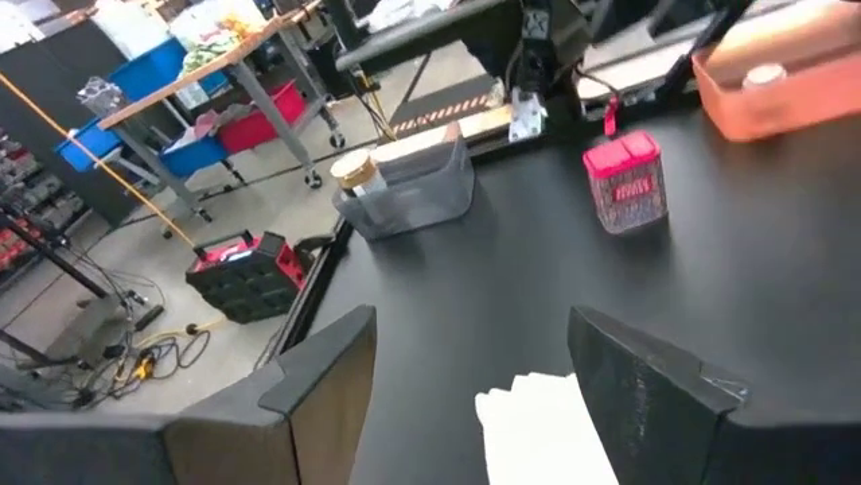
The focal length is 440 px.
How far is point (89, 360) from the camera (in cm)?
265.3
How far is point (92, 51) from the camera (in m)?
3.843
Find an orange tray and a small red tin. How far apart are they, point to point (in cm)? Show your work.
Orange tray: at (814, 46), depth ≈ 50.1 cm
Small red tin: at (623, 162), depth ≈ 41.9 cm
Gap in the image plane ≈ 29.9 cm
Depth gap = 50.1 − 41.9 = 8.2 cm
Distance = √(gap in the image plane² + depth gap²) = √(29.9² + 8.2²) = 31.0 cm
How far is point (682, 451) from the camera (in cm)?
6.5
